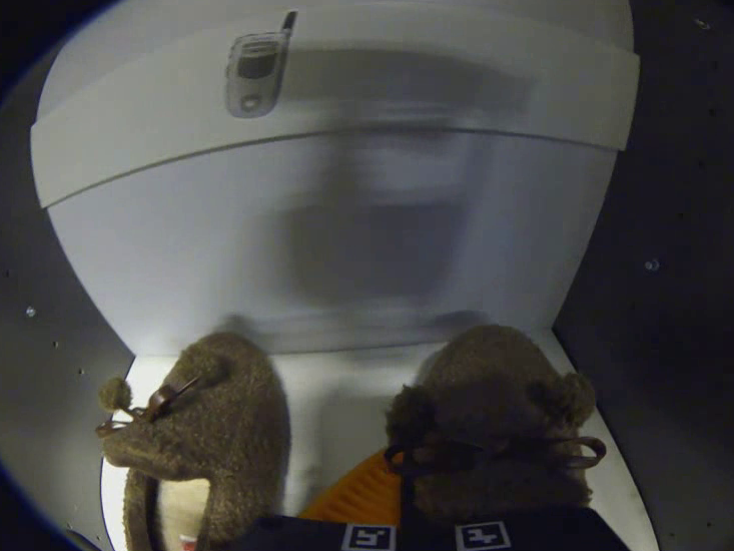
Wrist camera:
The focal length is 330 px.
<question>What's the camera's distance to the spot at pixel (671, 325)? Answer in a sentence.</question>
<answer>The distance between the camera and the spot at pixel (671, 325) comes out to 8.7 centimeters.</answer>
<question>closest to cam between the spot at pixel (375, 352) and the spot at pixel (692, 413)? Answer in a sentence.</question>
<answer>Comparing how far the spot at pixel (375, 352) and the spot at pixel (692, 413) are from the camera, the nearer is the spot at pixel (692, 413).</answer>
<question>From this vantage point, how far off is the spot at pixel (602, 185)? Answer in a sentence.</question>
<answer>Seen from the camera, the spot at pixel (602, 185) lies at a depth of 12.2 centimeters.</answer>
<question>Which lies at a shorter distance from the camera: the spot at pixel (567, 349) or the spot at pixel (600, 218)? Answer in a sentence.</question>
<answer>Of the spot at pixel (567, 349) and the spot at pixel (600, 218), the camera is closer to the spot at pixel (600, 218).</answer>
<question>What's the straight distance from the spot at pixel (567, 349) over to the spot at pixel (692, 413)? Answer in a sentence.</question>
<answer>Going straight from the spot at pixel (567, 349) to the spot at pixel (692, 413) covers 10.3 centimeters.</answer>
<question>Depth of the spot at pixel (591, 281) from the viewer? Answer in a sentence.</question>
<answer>From where the picture was taken, the spot at pixel (591, 281) is about 14.4 centimeters away.</answer>
